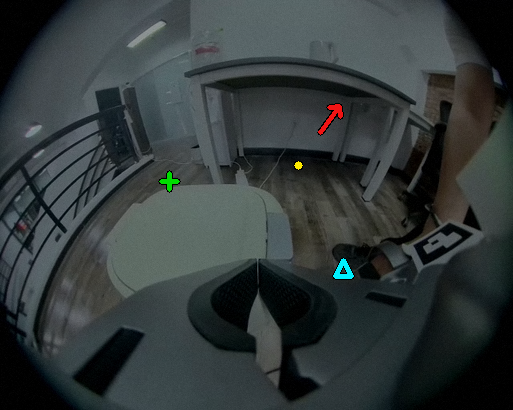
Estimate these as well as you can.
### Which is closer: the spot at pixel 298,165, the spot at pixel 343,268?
The spot at pixel 343,268.

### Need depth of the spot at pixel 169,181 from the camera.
103 centimetres.

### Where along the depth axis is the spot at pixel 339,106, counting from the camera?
88 centimetres.

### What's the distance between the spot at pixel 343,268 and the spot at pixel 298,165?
98 centimetres.

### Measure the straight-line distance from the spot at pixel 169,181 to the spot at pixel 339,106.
183 centimetres.

